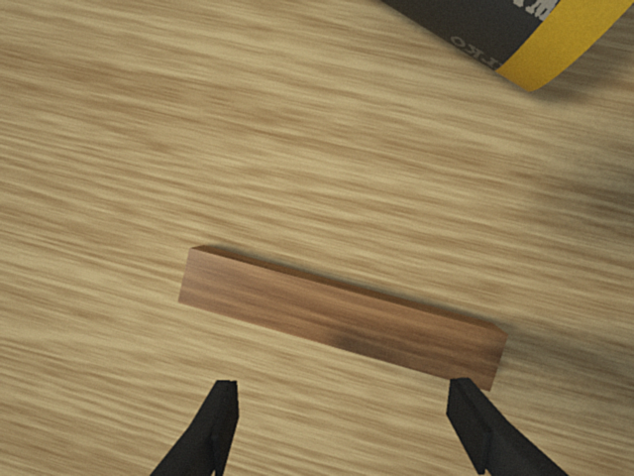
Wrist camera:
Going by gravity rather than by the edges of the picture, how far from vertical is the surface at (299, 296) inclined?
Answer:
90 deg
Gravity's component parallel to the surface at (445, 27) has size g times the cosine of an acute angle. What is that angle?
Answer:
4 deg
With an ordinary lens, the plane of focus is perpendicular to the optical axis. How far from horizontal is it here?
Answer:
7 deg
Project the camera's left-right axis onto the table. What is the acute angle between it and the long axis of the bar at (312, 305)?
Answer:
14 deg
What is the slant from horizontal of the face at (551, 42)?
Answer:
62 deg
